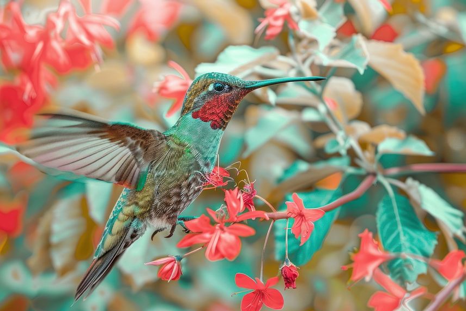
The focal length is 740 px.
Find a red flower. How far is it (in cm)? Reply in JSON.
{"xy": [221, 232], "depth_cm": 23.7}
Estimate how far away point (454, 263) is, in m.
0.284
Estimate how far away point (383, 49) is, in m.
0.320
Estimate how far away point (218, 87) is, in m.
0.238
